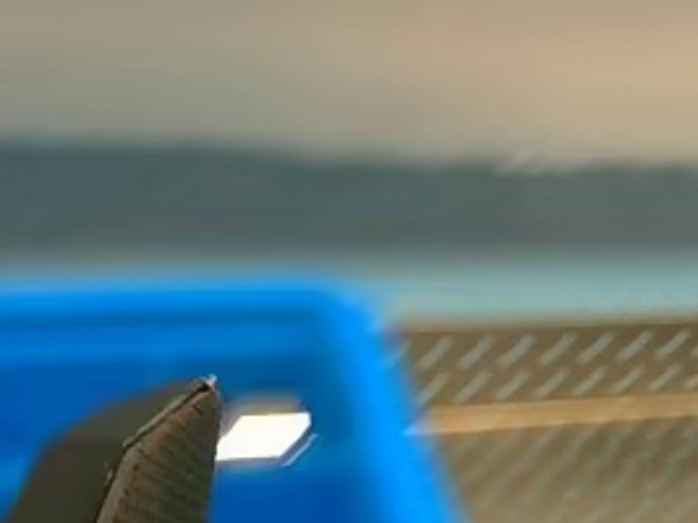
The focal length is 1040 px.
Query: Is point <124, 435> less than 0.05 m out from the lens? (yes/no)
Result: No
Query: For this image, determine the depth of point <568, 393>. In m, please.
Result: 0.506 m
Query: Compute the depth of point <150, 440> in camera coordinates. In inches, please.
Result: 3.3 in
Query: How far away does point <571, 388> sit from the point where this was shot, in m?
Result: 0.504 m
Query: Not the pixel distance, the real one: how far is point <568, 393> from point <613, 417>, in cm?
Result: 2.4 cm
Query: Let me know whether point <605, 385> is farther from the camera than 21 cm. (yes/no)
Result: Yes
